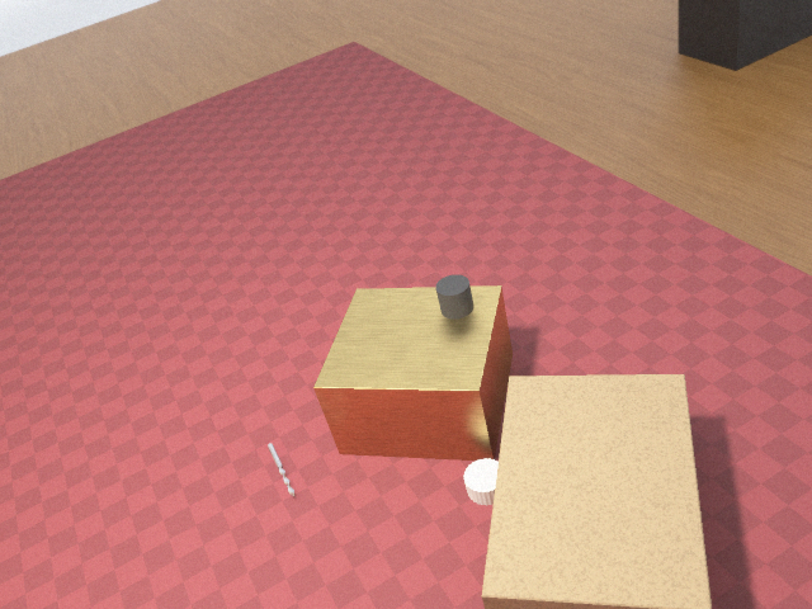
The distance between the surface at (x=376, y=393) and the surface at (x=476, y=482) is 96 mm.
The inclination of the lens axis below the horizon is 37°.
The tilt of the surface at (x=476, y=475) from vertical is 90°.
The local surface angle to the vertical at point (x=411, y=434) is 0°.
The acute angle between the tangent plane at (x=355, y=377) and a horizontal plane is 0°.
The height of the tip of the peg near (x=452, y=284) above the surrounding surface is 24 mm.
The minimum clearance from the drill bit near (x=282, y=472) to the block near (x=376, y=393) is 44 mm.
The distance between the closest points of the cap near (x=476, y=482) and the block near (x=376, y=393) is 9 mm.
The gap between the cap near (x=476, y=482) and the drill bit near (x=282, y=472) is 132 mm.
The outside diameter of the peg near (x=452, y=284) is 27 mm.
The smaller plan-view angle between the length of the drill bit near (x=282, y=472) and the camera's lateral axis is 64°.
